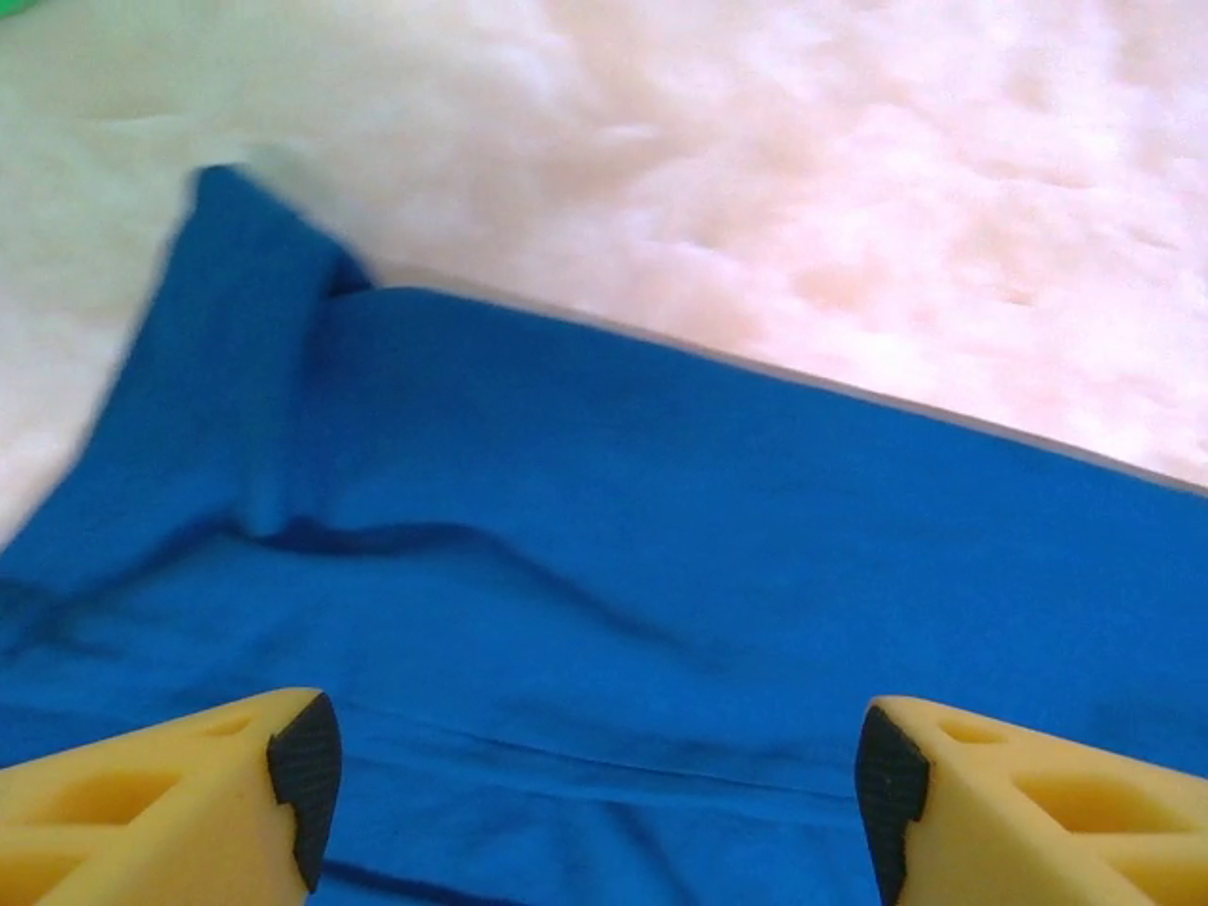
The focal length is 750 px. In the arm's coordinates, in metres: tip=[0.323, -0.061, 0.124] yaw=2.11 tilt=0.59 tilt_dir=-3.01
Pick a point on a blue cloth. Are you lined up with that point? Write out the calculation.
Blue cloth: at (601, 584)
Where the gripper would land: (493, 621)
Offset right in the picture ≈ 0.029 m
Offset up in the picture ≈ 0.009 m
Picture right, in the arm's axes = (cos(yaw), sin(yaw)) = (cos(2.11), sin(2.11)) = (-0.513, 0.858)
Picture up, in the arm's axes = (-sin(yaw), cos(yaw)) = (-0.858, -0.513)
Move = offset right × picture right + offset up × picture up = 0.029 × (-0.513, 0.858) + 0.009 × (-0.858, -0.513) = (-0.023, 0.020) m
New position = tip + move = (0.323, -0.061) + (-0.023, 0.020) = (0.300, -0.041) m
Distance to move = √((-0.023)² + 0.020²) = 0.030 m
Lined up (within 0.02 m)? 0.030 ≥ 0.02, so no
